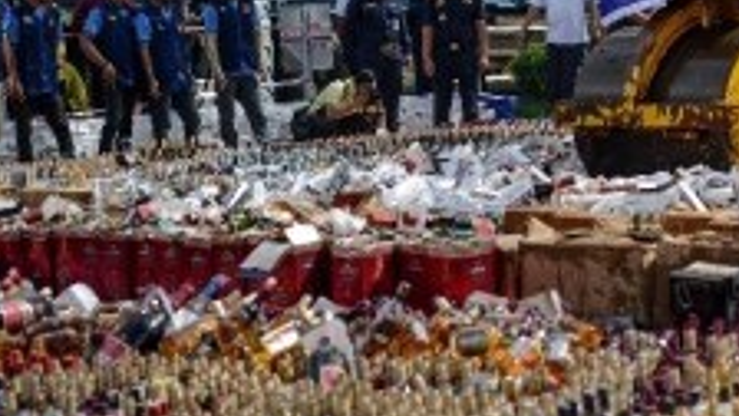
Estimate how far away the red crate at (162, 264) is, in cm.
995.3
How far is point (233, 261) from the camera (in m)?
9.727
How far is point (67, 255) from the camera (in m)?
10.305
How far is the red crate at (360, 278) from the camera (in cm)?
923.4
